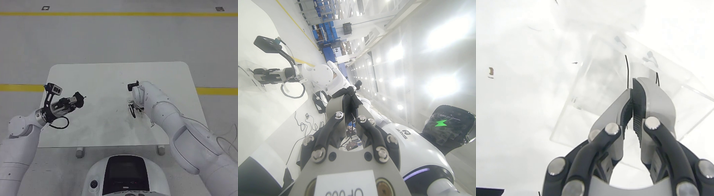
does the camera sit more than 0.04 m from the point at (568, 177)
Reply YES or NO.
YES
Estimate the camera's range to the point at (702, 97).
0.127 m
Depth of the point at (587, 195) from the viewer?
0.061 m
Order the point at (579, 43) and the point at (499, 101) by distance to the camera: which is closest?
the point at (579, 43)
From this vantage point, how far off is the point at (547, 19)?
0.120 m
